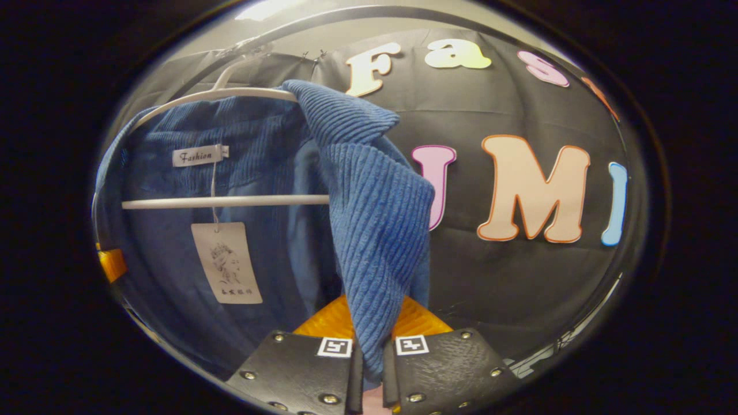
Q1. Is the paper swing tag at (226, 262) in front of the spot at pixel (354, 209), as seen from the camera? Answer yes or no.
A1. no

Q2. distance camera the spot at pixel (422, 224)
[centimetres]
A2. 9.8 centimetres.

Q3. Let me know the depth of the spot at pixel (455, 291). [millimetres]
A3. 479 millimetres from the camera.

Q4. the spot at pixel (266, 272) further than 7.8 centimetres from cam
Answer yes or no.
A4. yes

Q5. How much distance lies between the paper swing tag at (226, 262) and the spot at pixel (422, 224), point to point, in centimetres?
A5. Roughly 15.9 centimetres.

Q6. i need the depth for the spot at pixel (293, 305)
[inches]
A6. It's roughly 6.3 inches from the lens.

